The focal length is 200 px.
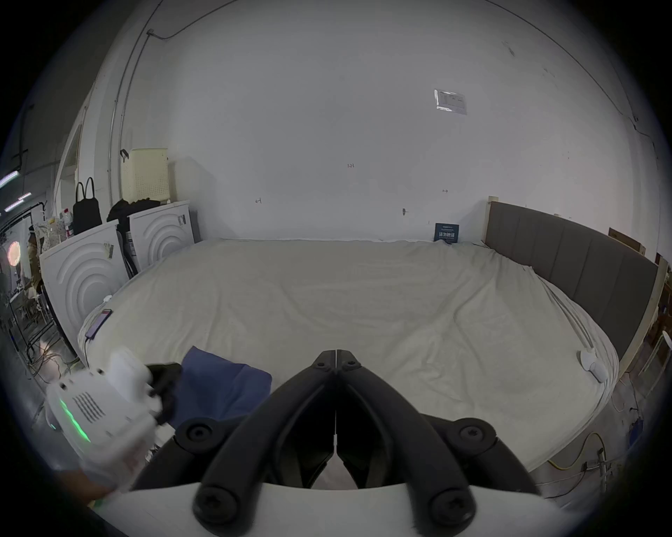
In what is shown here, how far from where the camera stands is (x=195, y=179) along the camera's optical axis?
127.6 cm

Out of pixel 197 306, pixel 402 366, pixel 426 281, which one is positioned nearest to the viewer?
pixel 402 366

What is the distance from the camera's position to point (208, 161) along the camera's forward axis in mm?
1209

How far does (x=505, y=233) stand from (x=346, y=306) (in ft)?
3.38

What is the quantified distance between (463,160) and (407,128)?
424 millimetres

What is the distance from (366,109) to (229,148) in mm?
1004

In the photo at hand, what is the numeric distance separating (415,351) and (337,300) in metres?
0.27

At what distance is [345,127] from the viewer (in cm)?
104.2

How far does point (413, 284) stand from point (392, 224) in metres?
0.69

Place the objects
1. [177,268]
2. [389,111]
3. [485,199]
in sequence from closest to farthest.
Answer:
[177,268]
[389,111]
[485,199]

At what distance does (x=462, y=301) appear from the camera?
0.53 metres

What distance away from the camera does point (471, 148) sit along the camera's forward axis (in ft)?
3.14

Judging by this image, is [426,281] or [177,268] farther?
[177,268]

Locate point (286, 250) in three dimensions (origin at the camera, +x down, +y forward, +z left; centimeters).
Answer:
(-9.5, 100.6, 25.7)

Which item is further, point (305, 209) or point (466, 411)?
point (305, 209)

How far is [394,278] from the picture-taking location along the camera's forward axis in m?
0.69

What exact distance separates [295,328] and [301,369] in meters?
0.12

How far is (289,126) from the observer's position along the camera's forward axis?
3.513 ft

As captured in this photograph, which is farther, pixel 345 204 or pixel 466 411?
pixel 345 204

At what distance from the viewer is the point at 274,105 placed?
3.322 feet

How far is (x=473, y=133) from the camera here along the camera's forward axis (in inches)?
35.94

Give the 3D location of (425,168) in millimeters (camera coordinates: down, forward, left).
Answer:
(-636, 1074, -564)

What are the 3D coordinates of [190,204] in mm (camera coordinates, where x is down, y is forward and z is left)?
(-558, 1370, 1266)
